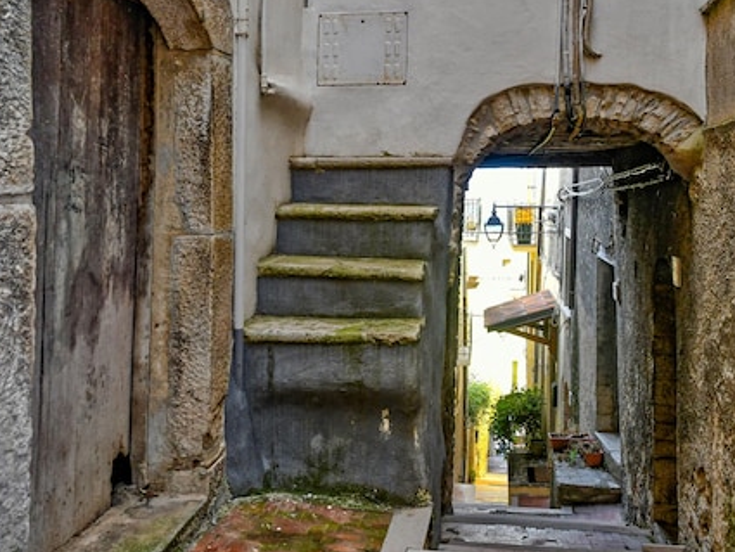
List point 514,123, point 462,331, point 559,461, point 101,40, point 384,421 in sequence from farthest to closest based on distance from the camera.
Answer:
1. point 462,331
2. point 559,461
3. point 514,123
4. point 384,421
5. point 101,40

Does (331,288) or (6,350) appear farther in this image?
(331,288)

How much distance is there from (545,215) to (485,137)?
10850 mm

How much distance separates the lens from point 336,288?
3.98 metres

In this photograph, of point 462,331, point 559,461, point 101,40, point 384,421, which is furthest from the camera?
point 462,331

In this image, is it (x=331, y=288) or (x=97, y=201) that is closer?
(x=97, y=201)

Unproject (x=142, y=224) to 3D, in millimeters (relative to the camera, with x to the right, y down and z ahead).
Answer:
(-928, -215, 3350)

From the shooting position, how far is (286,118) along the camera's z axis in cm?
426

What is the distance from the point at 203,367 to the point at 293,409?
56 centimetres

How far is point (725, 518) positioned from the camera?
376cm

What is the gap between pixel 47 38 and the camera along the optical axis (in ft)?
8.68

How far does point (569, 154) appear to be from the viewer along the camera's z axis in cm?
672

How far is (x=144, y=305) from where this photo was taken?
3356 millimetres

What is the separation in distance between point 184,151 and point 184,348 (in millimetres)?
821

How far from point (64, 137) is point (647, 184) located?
12.4 feet

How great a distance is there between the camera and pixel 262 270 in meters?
3.96

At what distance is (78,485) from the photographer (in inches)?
118

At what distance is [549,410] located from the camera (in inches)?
546

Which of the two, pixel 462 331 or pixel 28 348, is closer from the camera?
pixel 28 348

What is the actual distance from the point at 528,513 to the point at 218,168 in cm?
457

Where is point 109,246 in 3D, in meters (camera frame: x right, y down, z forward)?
(-0.99, -0.11, 3.13)

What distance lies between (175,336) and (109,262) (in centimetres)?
45

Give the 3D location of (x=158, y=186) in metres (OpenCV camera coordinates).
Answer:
(-0.87, -0.37, 3.36)
